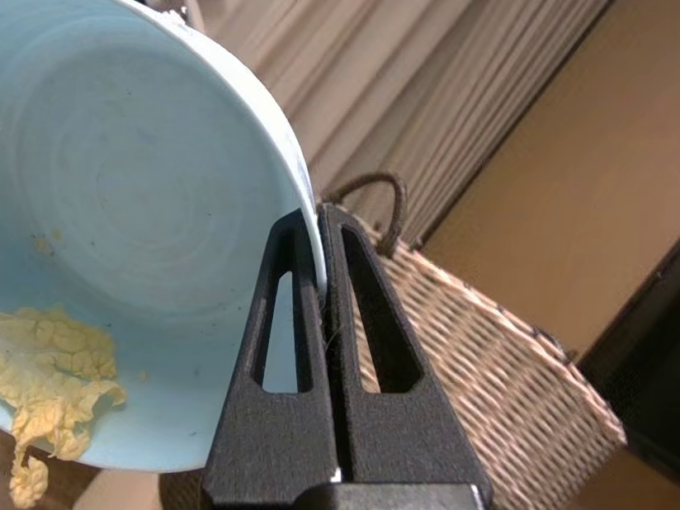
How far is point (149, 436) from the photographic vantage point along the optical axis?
168mm

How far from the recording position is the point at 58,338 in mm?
169

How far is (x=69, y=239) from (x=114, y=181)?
0.030 m

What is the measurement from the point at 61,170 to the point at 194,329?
7.2cm

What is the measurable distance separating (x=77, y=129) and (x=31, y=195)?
0.030 meters

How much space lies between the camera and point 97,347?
0.582ft

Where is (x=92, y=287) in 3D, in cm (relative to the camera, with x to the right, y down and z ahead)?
(-9.2, 1.2, 18.8)

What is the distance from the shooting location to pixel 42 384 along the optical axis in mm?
161

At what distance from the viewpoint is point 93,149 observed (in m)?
0.163

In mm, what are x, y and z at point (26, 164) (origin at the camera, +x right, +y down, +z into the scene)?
(-102, -29, 161)

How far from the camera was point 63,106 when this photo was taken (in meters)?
0.152

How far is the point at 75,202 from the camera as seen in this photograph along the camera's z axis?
17.2 cm

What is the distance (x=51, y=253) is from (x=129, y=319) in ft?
0.122

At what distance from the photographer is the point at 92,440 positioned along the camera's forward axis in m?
0.163

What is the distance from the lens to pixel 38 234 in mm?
175

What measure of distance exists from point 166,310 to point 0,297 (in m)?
0.056

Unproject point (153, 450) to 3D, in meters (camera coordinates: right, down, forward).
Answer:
(-0.060, 0.063, 0.164)

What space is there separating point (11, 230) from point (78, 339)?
0.044 m
